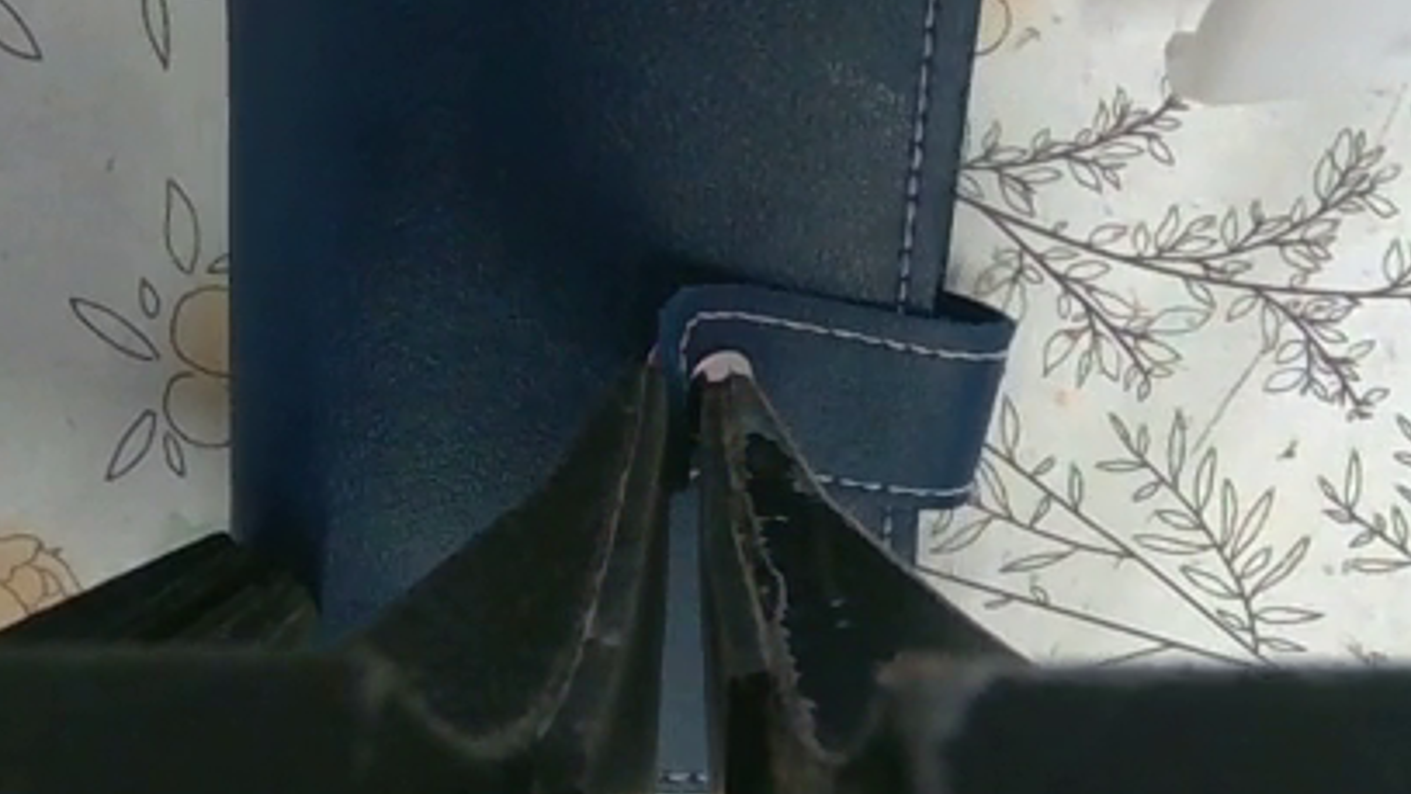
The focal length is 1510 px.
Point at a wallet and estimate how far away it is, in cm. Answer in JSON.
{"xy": [598, 78], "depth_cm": 14.8}
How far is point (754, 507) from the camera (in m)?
0.11
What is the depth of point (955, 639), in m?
0.08
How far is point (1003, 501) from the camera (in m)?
0.18
